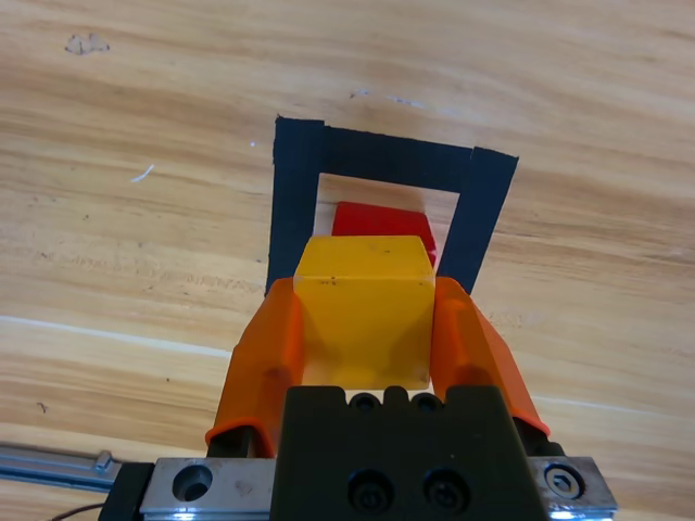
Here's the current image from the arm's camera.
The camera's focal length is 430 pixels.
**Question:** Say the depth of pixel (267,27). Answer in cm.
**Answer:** 15.9

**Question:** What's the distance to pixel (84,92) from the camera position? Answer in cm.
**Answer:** 17.4

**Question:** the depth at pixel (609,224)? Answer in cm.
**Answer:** 19.0

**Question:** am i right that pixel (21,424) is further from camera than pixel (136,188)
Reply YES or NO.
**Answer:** YES

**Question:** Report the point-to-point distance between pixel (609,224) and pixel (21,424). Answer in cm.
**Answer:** 36.8

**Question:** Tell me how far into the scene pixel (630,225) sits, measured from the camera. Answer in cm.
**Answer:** 19.0

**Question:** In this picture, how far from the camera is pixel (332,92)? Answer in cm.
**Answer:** 16.9

